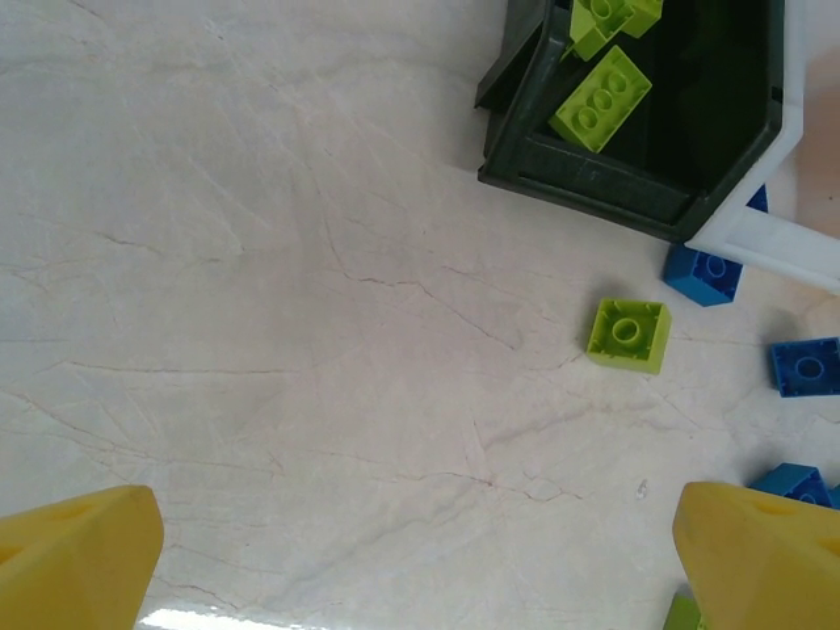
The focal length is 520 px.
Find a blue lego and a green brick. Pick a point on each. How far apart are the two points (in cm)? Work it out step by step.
Blue lego: pixel (806, 366), depth ≈ 29.8 cm
Green brick: pixel (628, 340), depth ≈ 25.4 cm
Offset in the image plane ≈ 12.5 cm
Depth offset = 29.8 − 25.4 = 4.4 cm
Total distance = √(offset in the image plane² + depth offset²) = √(12.5² + 4.4²) = 13.3 cm
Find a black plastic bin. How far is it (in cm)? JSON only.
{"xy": [706, 121], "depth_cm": 26.2}
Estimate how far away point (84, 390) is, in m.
0.204
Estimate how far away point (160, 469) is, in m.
0.208
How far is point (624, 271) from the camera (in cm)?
28.8
